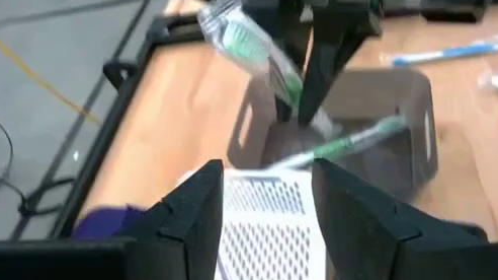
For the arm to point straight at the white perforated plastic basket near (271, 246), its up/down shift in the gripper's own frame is 20 cm down.
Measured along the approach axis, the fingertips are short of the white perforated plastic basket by 18 cm.
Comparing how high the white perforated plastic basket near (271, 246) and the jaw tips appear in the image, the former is lower.
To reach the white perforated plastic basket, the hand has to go right.
